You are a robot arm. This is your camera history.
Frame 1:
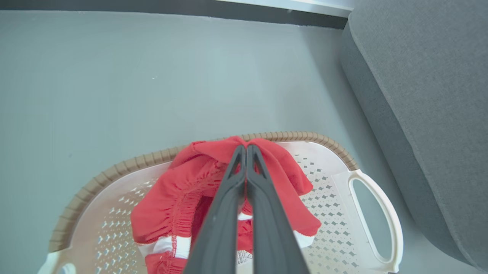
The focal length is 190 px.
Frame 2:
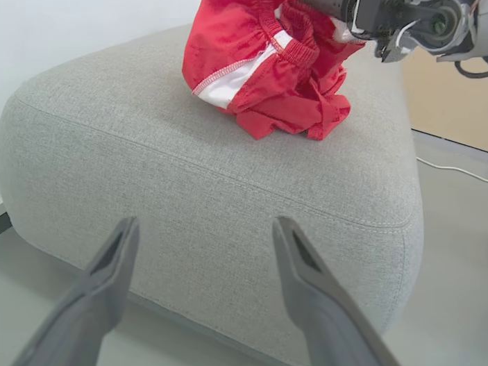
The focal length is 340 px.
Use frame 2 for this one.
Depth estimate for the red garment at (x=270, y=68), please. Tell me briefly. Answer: The red garment at (x=270, y=68) sits about 33.9 centimeters away.
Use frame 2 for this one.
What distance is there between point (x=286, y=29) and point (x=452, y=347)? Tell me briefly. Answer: They're about 60.6 centimeters apart.
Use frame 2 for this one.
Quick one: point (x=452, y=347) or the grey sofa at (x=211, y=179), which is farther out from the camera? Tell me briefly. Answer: Looks like point (x=452, y=347).
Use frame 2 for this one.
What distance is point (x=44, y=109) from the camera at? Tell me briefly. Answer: About 37.9 centimeters.
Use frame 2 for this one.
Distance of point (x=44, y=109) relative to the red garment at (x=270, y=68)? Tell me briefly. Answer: Straight line: 26.1 centimeters.
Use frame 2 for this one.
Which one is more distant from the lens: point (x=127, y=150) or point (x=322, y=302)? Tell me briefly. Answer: The more distant is point (x=127, y=150).
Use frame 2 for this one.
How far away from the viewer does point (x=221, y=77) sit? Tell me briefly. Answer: 33.9 centimeters from the camera.
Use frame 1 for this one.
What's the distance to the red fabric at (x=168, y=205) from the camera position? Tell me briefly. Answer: That's 13.2 centimeters.
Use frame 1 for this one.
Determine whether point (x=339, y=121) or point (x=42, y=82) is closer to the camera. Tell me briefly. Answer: Point (x=42, y=82) is closer.
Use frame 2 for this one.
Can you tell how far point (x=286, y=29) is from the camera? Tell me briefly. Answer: Around 36.9 centimeters.
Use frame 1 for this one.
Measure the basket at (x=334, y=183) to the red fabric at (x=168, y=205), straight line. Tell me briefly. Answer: Roughly 20.3 centimeters.
